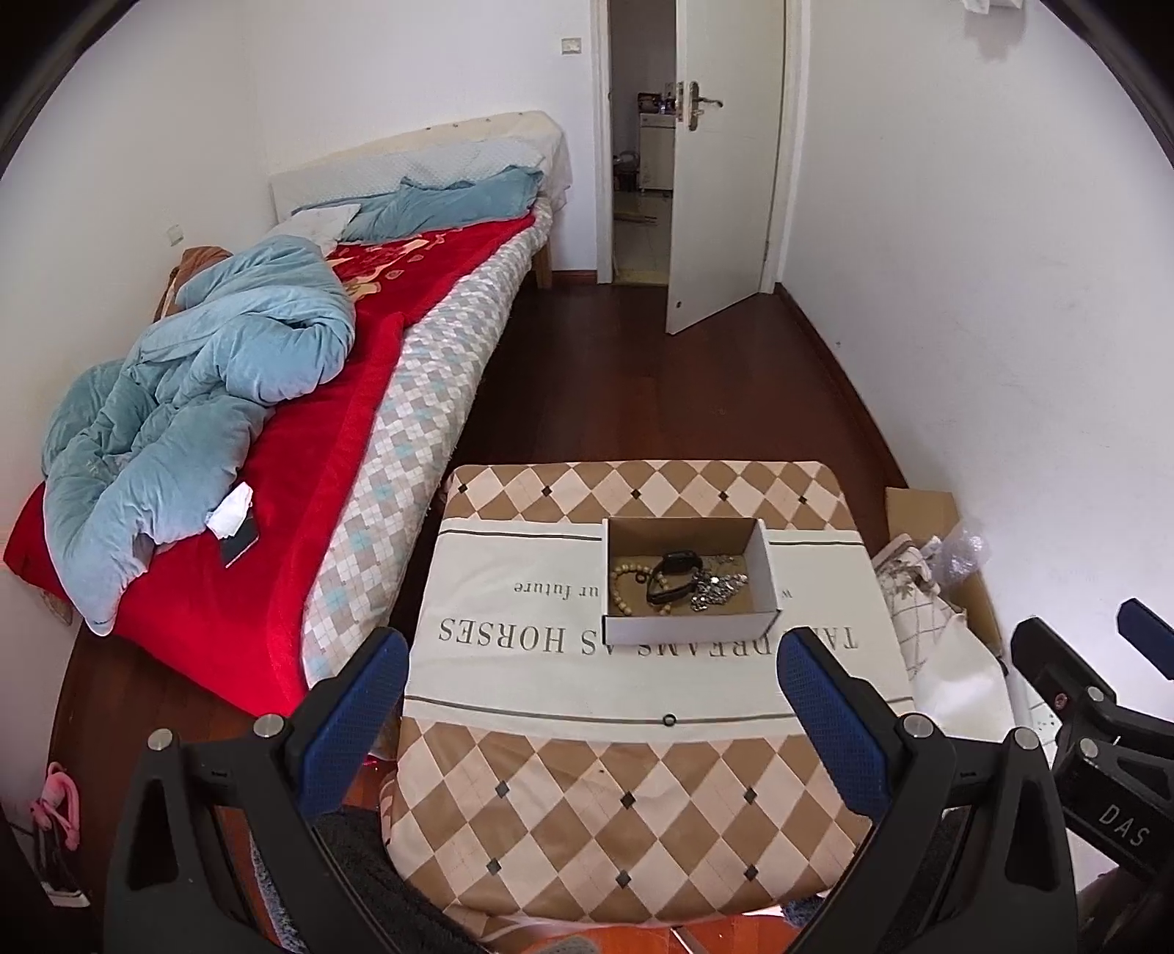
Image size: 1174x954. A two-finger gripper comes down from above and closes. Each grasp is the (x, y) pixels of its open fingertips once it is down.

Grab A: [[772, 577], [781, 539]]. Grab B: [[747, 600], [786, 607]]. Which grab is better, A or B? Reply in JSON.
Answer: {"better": "B", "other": "finger_hits_object"}

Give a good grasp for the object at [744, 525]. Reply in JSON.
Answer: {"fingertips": [[701, 611], [707, 649]]}

